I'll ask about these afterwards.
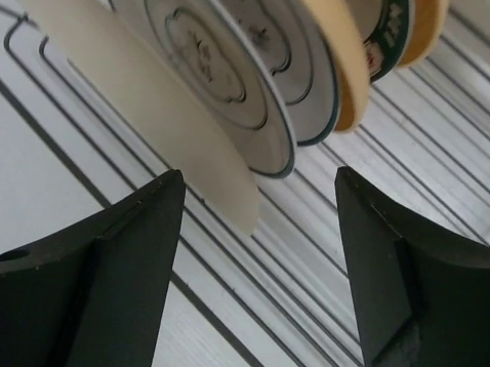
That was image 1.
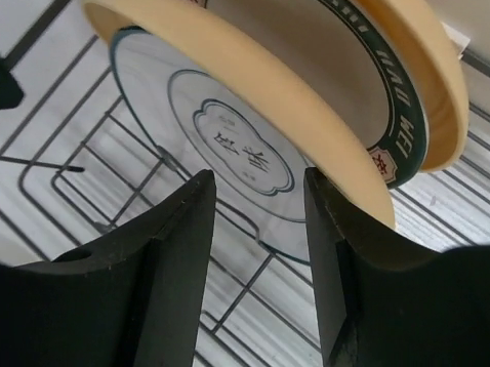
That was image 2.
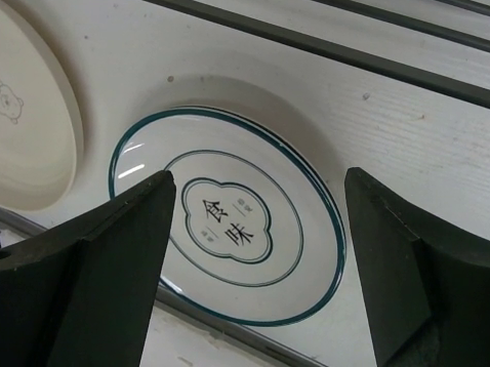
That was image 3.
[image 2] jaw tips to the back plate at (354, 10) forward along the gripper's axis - 59 mm
